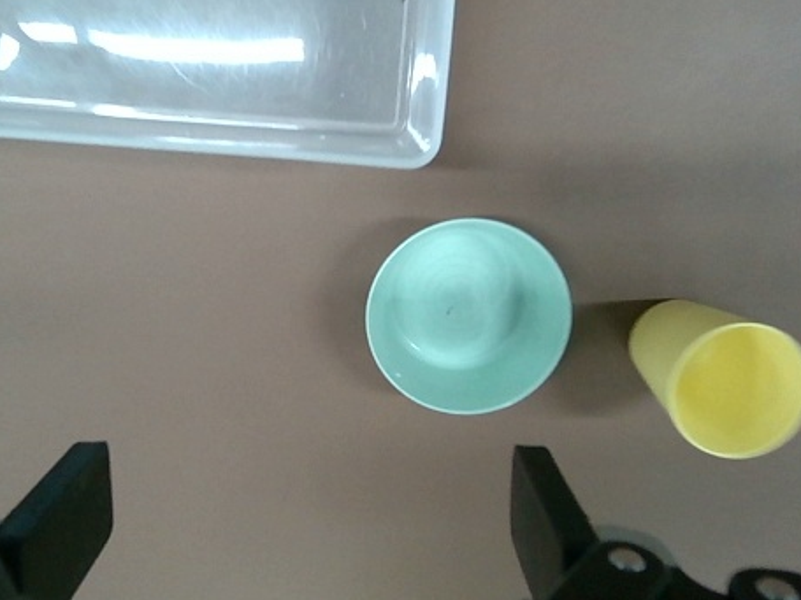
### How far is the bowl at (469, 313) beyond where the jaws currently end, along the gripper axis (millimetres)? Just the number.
276

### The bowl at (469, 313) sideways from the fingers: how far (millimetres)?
right 85

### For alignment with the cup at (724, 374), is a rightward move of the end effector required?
yes

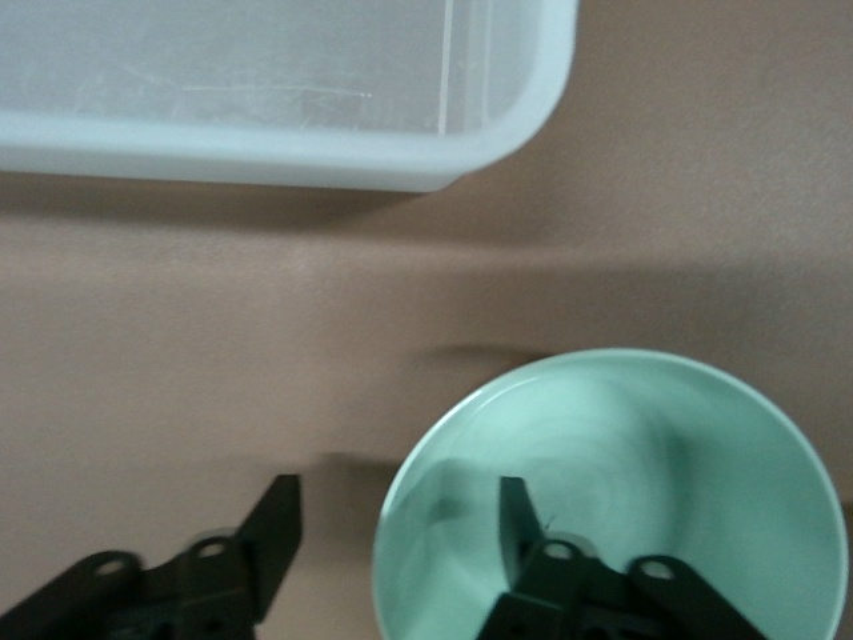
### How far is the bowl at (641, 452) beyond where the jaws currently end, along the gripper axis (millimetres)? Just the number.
8

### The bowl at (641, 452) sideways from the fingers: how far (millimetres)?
right 80

